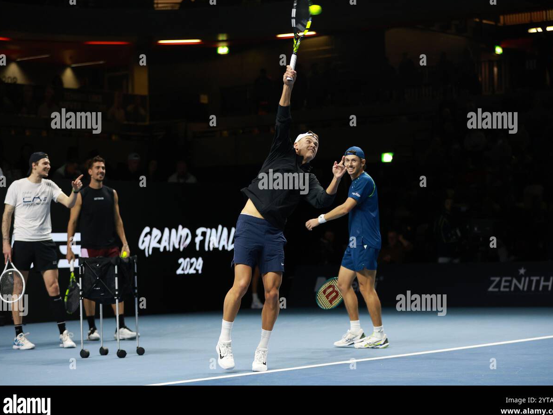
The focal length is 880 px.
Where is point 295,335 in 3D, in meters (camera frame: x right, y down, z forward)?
(0.24, 1.64, 11.29)

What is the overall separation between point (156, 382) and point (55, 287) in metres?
3.77

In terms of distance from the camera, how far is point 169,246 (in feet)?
51.4

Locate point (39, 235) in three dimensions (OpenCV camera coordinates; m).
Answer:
(-2.74, 0.33, 10.21)

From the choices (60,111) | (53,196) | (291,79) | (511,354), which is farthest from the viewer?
(60,111)

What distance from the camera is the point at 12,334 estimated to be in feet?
39.2

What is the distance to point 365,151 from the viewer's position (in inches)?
897

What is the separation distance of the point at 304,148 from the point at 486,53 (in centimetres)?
2166

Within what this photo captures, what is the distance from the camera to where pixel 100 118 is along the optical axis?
21.1 meters

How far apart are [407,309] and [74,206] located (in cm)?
738

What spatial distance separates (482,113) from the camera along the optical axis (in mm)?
20874

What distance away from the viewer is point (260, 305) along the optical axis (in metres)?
16.7

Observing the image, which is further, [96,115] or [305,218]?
[96,115]

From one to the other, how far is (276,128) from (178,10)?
57.5 ft

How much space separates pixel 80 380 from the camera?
7.12 meters

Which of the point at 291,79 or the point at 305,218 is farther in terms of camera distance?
the point at 305,218

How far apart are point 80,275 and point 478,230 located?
10287mm

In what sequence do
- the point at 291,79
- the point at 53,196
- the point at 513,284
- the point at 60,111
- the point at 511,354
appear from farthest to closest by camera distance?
1. the point at 60,111
2. the point at 513,284
3. the point at 53,196
4. the point at 511,354
5. the point at 291,79

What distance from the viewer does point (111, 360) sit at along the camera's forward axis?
28.2ft

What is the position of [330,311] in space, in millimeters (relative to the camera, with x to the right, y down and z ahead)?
(1005, 1918, 16266)

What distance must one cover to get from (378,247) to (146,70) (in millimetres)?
21558

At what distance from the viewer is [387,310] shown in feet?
52.5

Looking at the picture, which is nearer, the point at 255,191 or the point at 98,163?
the point at 255,191
